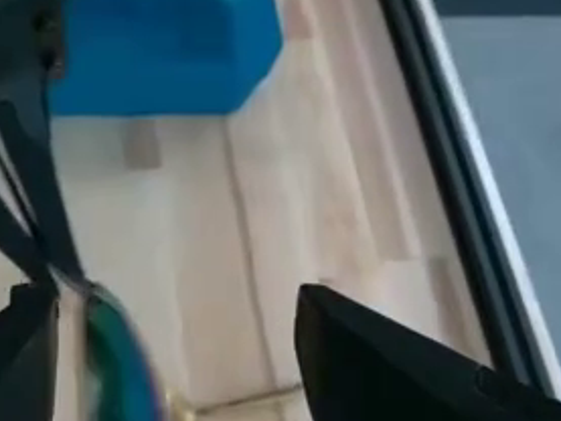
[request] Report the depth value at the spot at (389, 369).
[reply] about 3.3 inches
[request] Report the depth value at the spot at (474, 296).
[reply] about 17.6 inches
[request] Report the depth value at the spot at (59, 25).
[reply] about 6.9 inches
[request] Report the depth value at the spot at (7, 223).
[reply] about 6.3 inches
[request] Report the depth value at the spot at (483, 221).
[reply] about 18.1 inches
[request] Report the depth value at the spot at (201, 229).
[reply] about 16.6 inches
